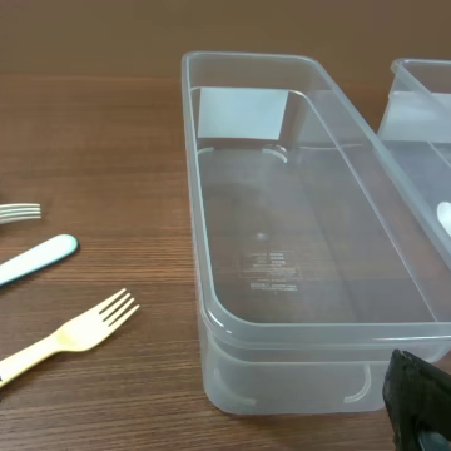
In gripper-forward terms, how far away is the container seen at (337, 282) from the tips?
around 19.1 cm
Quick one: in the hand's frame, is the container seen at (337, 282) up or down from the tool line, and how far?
down 10.3 cm
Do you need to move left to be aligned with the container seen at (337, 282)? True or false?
false
